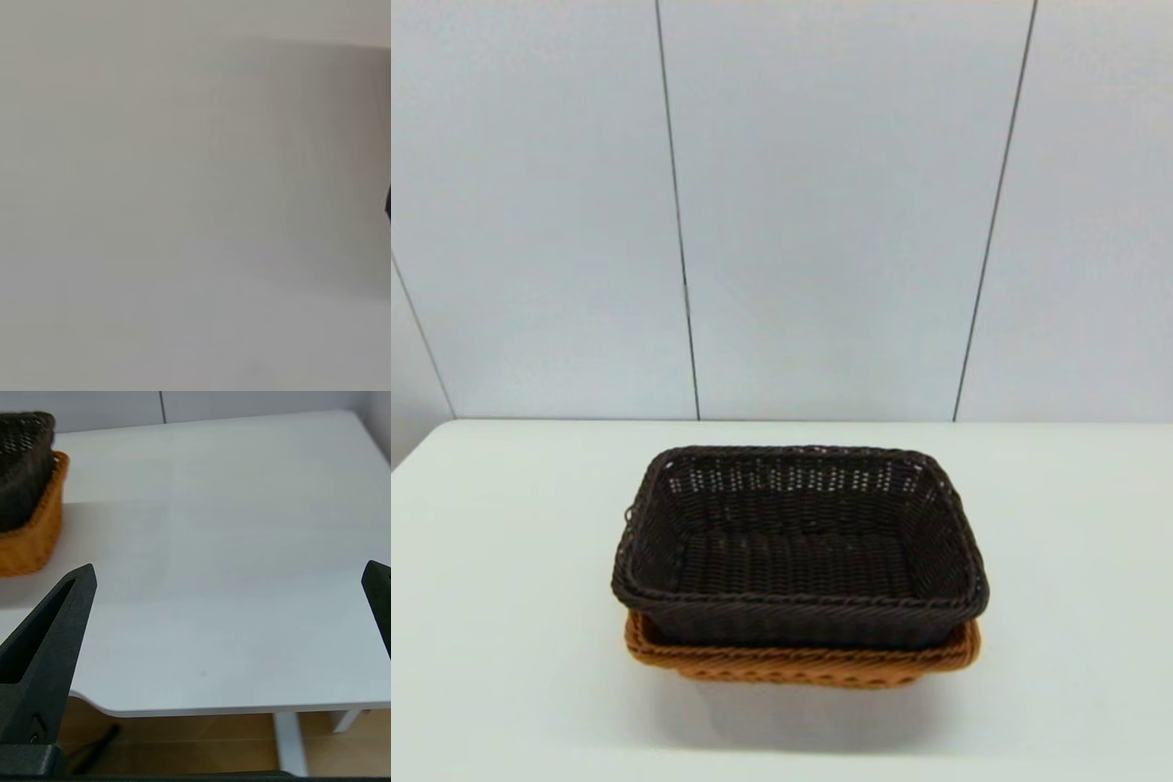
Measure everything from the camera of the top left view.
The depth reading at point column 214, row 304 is 0.368 meters.
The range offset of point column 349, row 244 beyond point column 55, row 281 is 0.058 meters.
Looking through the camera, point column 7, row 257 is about 0.361 meters away.
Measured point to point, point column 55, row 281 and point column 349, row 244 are 0.147 meters apart.
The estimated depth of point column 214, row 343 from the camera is 0.353 meters.
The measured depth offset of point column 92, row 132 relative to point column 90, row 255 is 0.065 meters.
